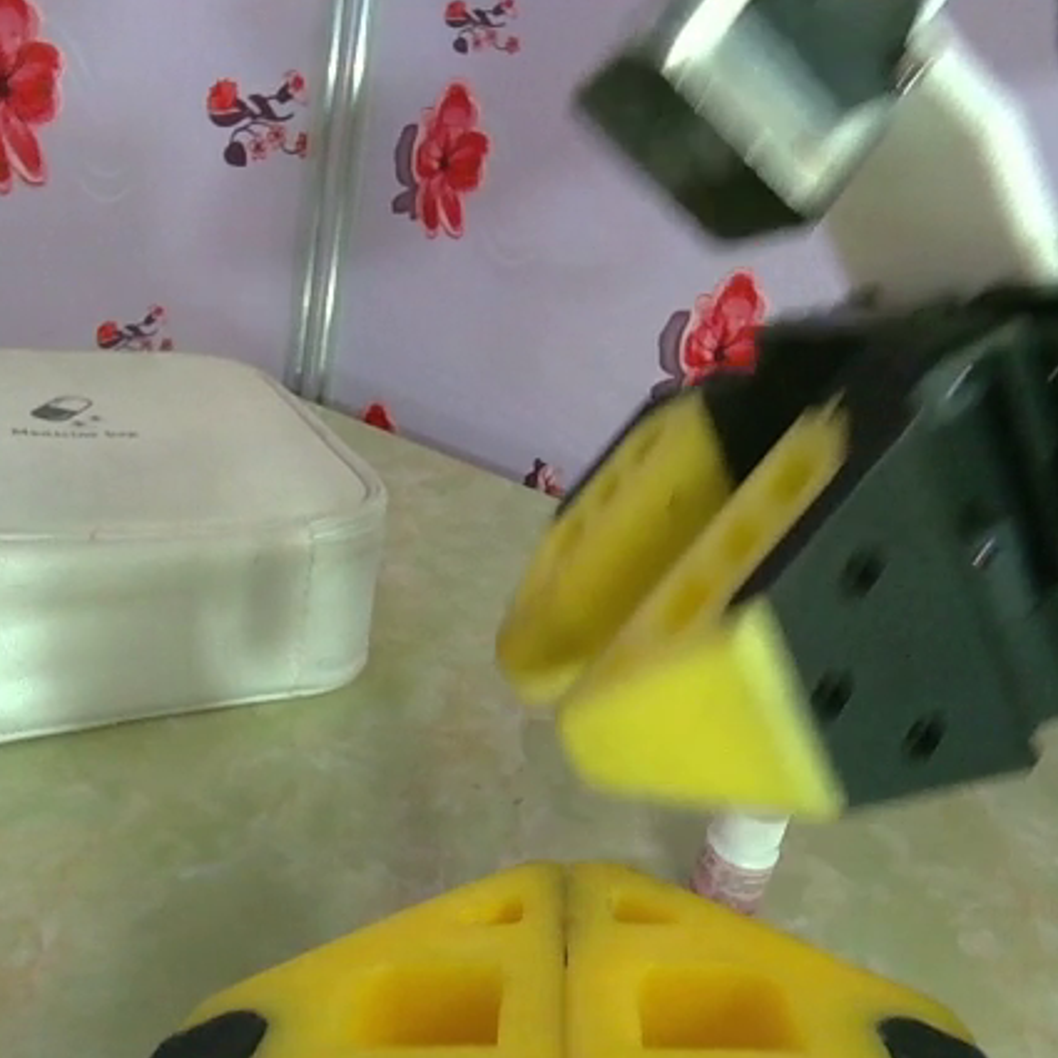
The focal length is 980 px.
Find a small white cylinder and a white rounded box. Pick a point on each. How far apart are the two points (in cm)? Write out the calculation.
Small white cylinder: pixel (748, 852), depth ≈ 36.4 cm
White rounded box: pixel (36, 548), depth ≈ 35.8 cm
Difference across the image ≈ 28.6 cm
Depth difference = 36.4 - 35.8 = 0.6 cm
Total distance = √(difference across the image² + depth difference²) = √(28.6² + 0.6²) = 28.6 cm
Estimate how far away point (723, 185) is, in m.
0.16
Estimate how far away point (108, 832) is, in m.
0.35
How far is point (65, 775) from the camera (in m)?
0.38
